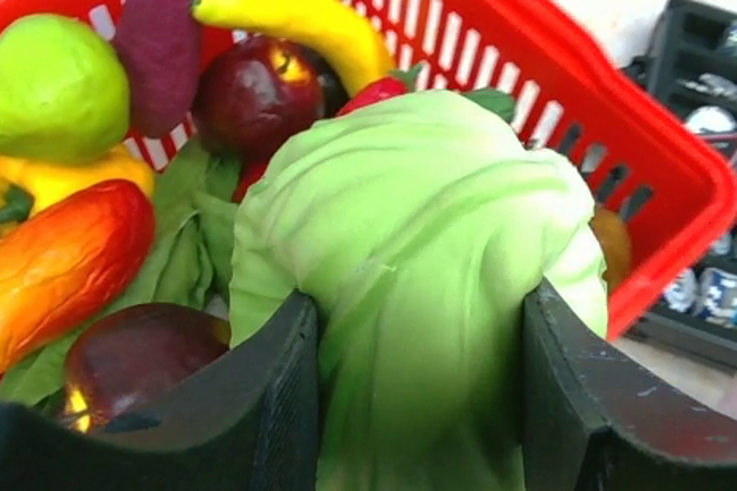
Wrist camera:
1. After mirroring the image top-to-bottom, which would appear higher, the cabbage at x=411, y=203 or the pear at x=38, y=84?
the cabbage
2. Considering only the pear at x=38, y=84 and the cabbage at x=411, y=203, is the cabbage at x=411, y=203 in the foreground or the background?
the foreground
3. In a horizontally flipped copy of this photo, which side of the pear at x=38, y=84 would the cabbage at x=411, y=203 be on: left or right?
left
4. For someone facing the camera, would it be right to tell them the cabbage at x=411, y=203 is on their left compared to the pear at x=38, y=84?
yes
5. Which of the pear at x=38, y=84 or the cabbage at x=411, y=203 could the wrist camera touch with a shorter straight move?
the cabbage
